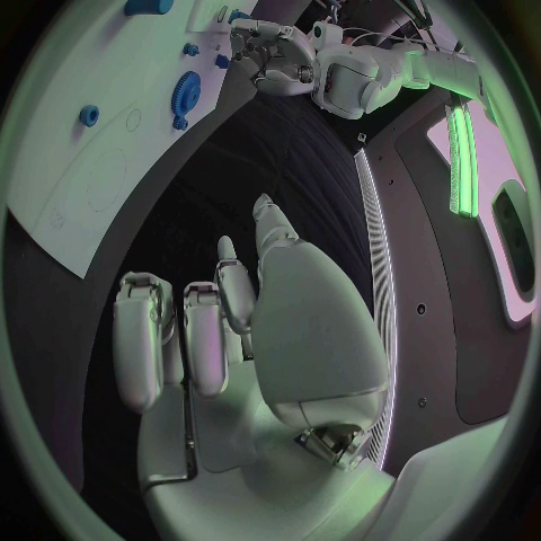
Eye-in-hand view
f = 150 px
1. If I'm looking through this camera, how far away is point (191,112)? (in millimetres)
~205 mm
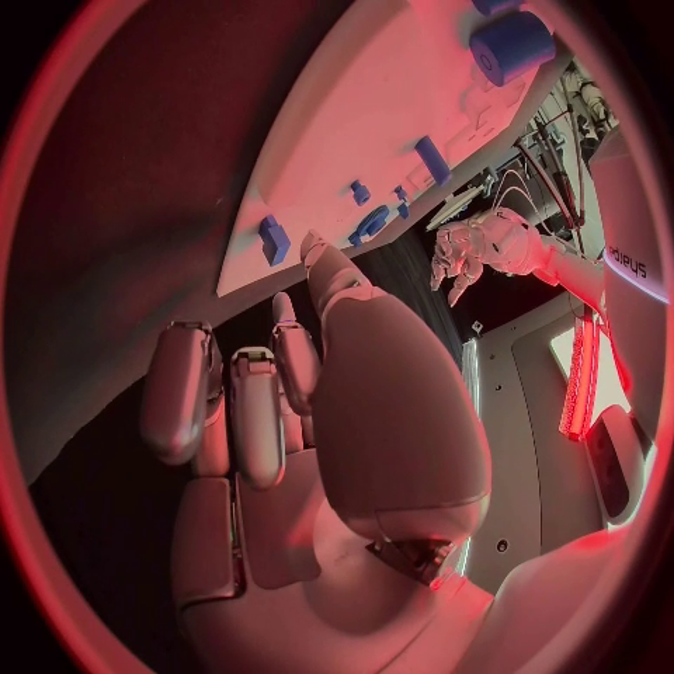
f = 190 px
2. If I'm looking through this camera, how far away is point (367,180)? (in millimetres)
~149 mm
